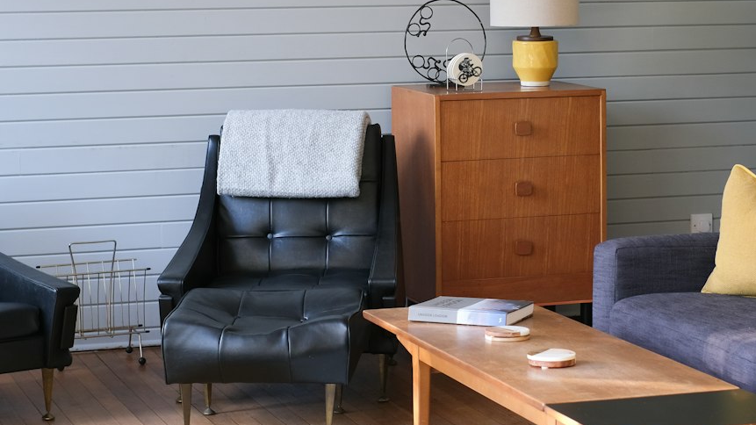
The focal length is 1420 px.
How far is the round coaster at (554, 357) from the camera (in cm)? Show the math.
Endpoints: (527, 360), (576, 357)
Real span ~ 11.6 cm
Span in the image = sqrt((576 - 527)**2 + (360 - 357)**2) = 49 px
Depth = focal length * real span / span in the image = 1420 * 11.6 / 49 = 336.2 cm
